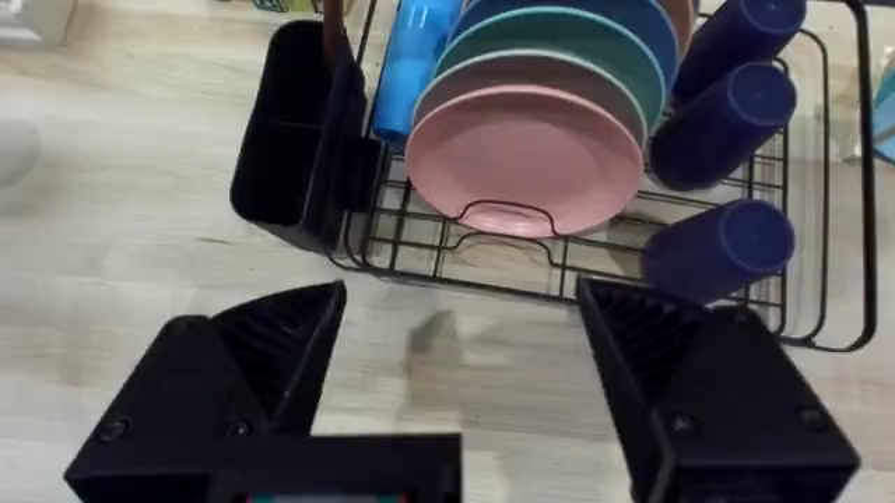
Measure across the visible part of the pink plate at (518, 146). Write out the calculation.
True span ≈ 17.2 cm
Opposite edges: (406, 161), (642, 161)
Span in the image = 642 − 406 = 236 px
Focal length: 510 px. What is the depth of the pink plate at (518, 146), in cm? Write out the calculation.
Depth = focal length × true span / span in the image = 510 × 17.2 / 236 = 37.2 cm
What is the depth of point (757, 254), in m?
0.337
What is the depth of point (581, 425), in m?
0.428
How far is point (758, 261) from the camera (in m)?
0.336
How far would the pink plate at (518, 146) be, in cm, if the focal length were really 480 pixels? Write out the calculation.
Depth = focal length × true span / span in the image = 480 × 17.2 / 236 = 35.0 cm
